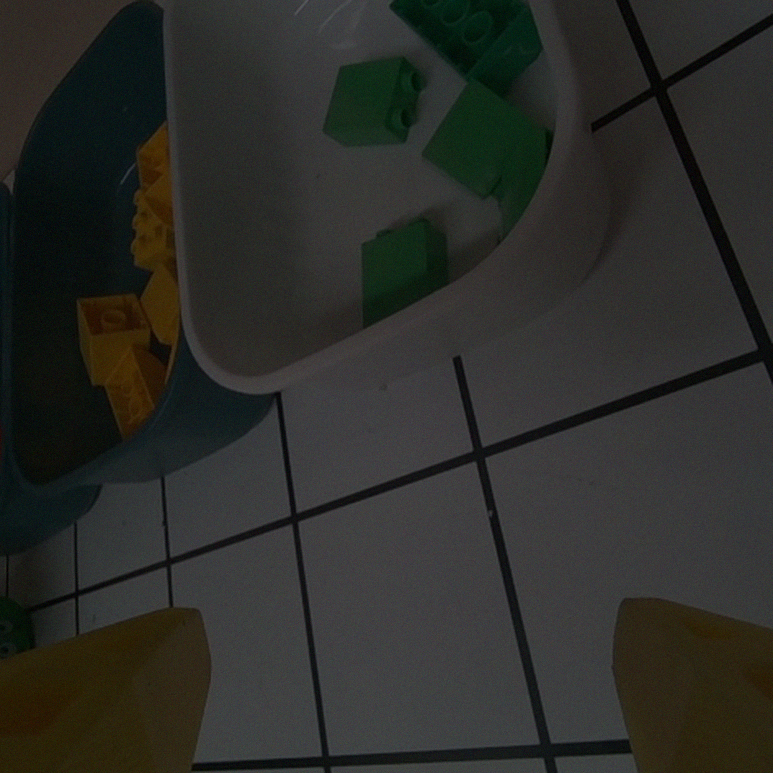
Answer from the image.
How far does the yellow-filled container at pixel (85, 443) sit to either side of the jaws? left by 17.6cm
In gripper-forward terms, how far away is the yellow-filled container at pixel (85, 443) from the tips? 24.4cm
